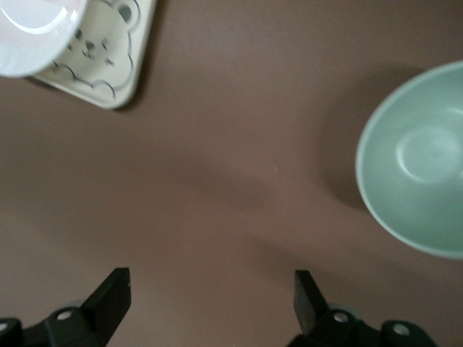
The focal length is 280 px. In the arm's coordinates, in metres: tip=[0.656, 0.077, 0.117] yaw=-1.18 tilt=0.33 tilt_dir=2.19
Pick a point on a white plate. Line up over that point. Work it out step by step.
White plate: pixel (37, 28)
Where the gripper would land: (259, 213)
Offset right in the picture ≈ -0.252 m
Offset up in the picture ≈ 0.195 m
Picture right, in the arm's axes = (cos(yaw), sin(yaw)) = (cos(-1.18), sin(-1.18)) = (0.381, -0.925)
Picture up, in the arm's axes = (-sin(yaw), cos(yaw)) = (0.925, 0.381)
Move = offset right × picture right + offset up × picture up = -0.252 × (0.381, -0.925) + 0.195 × (0.925, 0.381) = (0.084, 0.307) m
Target = tip + move = (0.656, 0.077) + (0.084, 0.307) = (0.740, 0.384) m
Length of the move = √(0.084² + 0.307²) = 0.318 m
Already lined up (within 0.02 m)? 0.318 ≥ 0.02, so no
